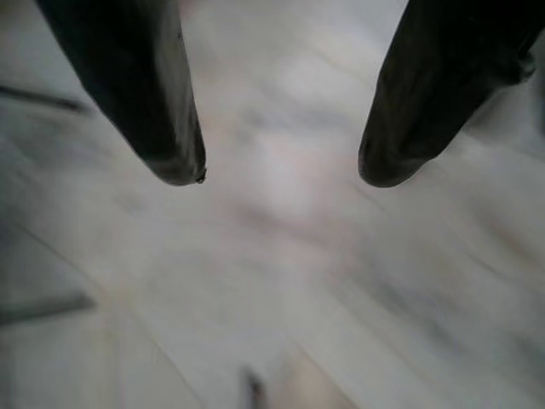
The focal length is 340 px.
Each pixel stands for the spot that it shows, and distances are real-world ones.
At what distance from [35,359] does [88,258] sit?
26.4 cm

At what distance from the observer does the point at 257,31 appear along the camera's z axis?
0.812 metres

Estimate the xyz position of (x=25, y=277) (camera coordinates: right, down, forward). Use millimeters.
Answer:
(-609, 166, 824)

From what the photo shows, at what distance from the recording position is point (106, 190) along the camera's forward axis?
2.660 ft

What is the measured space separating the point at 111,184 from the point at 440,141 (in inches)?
33.57

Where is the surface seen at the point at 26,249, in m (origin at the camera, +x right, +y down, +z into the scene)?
(-0.608, 0.098, 0.829)

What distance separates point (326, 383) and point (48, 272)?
2.331ft

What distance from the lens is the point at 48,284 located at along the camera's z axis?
31.93 inches

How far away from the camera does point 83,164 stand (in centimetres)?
82.8

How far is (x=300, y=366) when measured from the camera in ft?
1.666

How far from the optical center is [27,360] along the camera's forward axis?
78.9 centimetres

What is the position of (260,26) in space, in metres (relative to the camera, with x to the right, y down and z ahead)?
(-0.028, -0.444, 0.813)

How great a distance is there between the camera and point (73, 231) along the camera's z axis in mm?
814

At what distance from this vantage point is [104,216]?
80.4 cm

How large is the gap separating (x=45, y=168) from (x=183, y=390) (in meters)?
0.656

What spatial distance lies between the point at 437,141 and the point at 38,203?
0.990 metres

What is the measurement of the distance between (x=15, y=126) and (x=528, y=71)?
3.645ft

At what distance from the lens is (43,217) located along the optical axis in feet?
2.735
